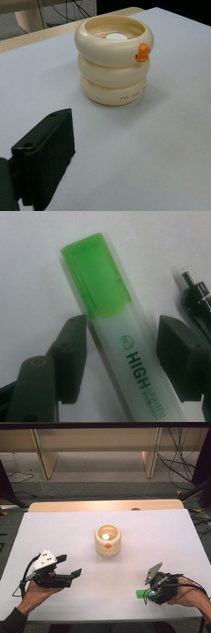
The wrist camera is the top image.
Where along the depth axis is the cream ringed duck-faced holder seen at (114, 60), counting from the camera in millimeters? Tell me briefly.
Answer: Roughly 220 mm.
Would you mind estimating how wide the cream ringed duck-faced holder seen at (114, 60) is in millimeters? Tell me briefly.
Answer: Close to 94 mm.
